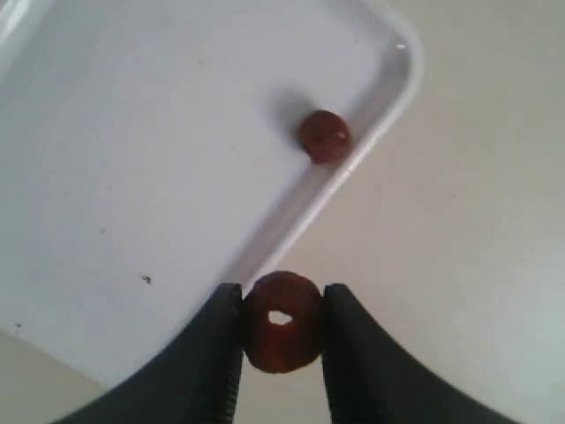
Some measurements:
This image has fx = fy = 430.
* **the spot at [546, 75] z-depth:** 25.1 cm
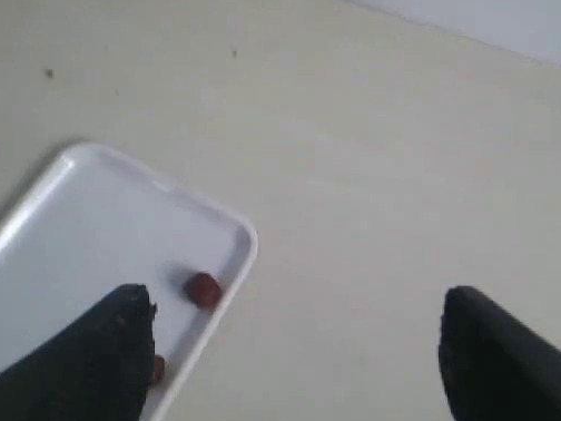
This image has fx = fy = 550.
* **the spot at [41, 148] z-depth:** 48.9 cm
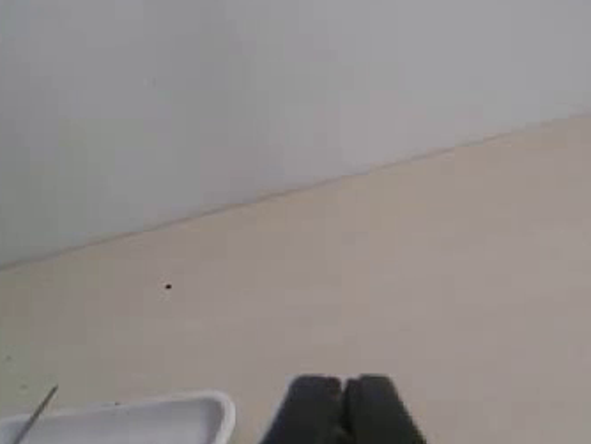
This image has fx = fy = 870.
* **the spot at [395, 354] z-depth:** 48.2 cm
